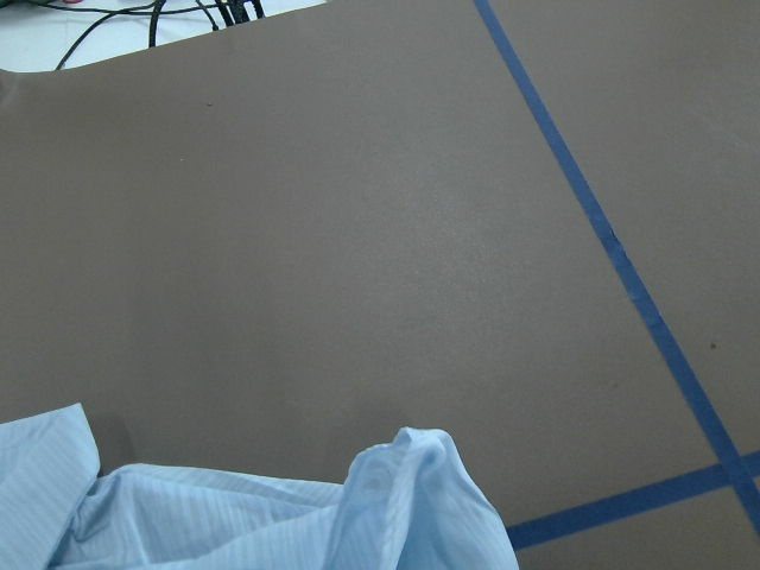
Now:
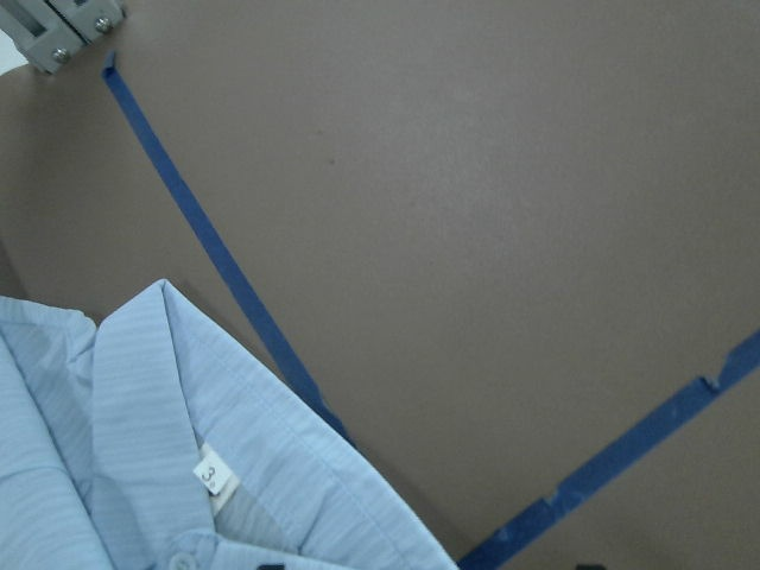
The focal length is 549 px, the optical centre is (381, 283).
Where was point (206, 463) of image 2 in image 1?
out of view
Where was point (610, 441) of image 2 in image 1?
out of view
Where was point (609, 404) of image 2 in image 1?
out of view
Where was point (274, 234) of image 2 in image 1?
out of view
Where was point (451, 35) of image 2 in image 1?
[203, 241]
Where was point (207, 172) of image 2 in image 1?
out of view
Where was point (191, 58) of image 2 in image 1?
[23, 165]
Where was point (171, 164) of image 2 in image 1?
out of view
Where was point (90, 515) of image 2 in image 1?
out of view
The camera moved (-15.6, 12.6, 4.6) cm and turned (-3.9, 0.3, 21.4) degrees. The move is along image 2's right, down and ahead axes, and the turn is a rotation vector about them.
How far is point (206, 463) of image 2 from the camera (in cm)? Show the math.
In image 1: out of view, so can't triangulate
Depth ≈ 24.1 cm
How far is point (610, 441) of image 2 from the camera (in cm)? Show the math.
In image 1: out of view, so can't triangulate
Depth ≈ 20.6 cm
